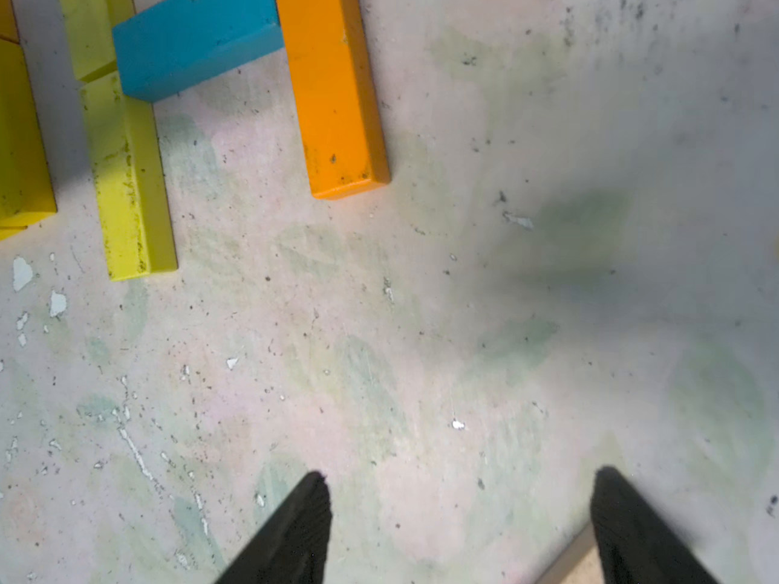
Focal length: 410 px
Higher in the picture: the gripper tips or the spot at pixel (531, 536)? the gripper tips
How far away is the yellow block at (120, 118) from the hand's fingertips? 21.6 cm
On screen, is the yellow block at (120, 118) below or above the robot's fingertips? above
